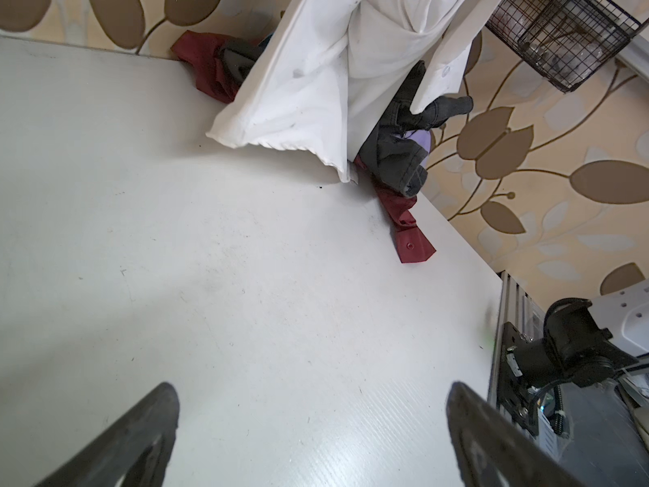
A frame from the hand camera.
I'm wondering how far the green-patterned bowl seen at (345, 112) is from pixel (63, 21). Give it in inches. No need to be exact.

I can't find the green-patterned bowl in this picture.

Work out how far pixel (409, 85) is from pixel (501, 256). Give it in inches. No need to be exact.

The distance is about 21 in.

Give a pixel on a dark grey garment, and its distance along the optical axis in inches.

(397, 155), 18 in

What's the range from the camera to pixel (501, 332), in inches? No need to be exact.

Estimated at 21 in.

